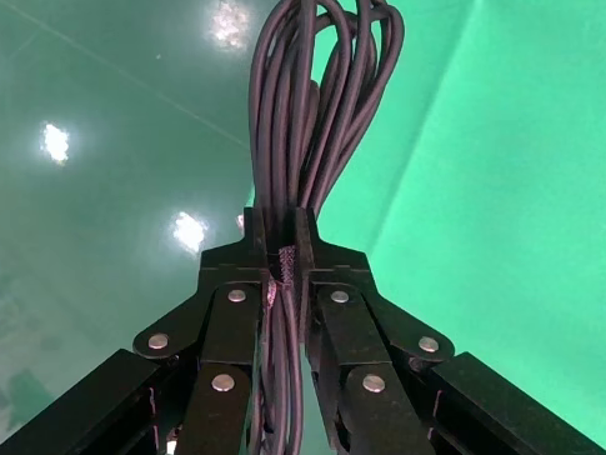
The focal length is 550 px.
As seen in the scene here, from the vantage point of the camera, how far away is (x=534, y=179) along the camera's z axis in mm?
355

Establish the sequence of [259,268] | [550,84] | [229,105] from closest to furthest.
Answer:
[259,268]
[550,84]
[229,105]

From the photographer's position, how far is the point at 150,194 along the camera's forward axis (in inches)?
21.87

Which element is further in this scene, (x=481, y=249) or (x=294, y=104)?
(x=481, y=249)

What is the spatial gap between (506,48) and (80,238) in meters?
0.54

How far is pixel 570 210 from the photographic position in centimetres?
35.1

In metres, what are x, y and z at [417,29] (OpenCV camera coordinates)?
(0.072, -0.127, 0.352)

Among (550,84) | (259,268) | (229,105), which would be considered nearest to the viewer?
(259,268)

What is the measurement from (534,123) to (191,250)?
344 millimetres

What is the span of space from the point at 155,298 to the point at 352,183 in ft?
1.04

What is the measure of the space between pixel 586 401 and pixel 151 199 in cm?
41.6

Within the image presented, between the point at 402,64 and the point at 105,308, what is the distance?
514mm

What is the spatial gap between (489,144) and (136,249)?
1.331 ft

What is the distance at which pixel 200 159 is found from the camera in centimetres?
49.7

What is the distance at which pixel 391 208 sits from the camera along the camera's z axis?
1.355 ft

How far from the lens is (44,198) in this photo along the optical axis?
676 millimetres

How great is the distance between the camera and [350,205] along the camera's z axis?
1.413ft

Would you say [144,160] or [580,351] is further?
[144,160]

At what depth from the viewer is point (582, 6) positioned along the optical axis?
0.31m

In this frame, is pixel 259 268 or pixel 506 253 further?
pixel 506 253

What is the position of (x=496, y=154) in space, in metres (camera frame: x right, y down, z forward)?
(0.123, -0.047, 0.360)

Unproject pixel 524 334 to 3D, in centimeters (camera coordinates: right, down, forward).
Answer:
(15.3, 7.4, 39.7)

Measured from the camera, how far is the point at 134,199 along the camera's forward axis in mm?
574
